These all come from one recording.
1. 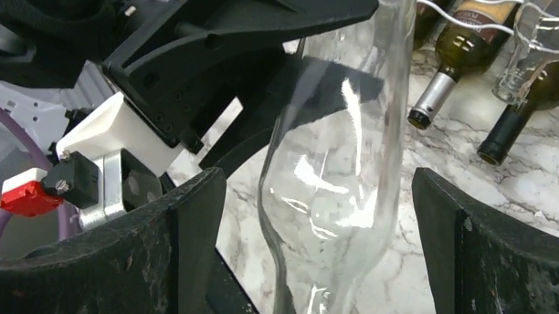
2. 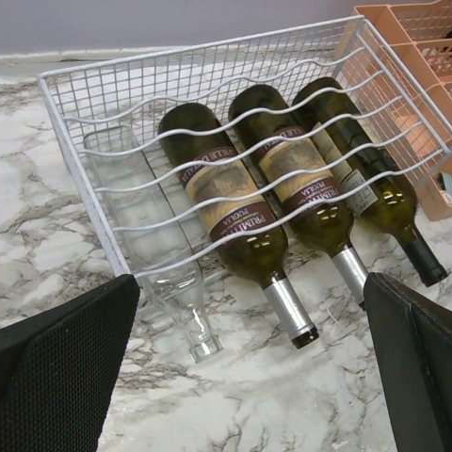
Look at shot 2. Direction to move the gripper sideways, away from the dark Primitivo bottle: left.
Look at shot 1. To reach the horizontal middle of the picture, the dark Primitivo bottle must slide left.
